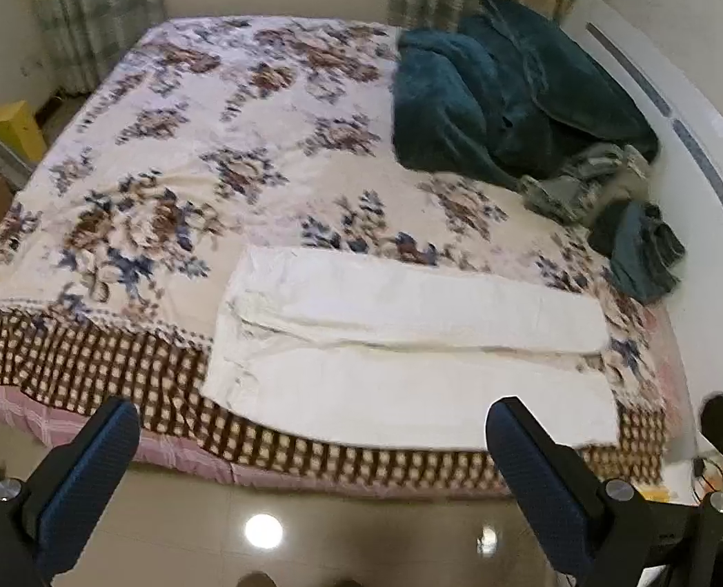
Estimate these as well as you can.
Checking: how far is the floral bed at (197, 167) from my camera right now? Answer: 858 millimeters
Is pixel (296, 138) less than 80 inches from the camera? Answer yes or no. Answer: yes
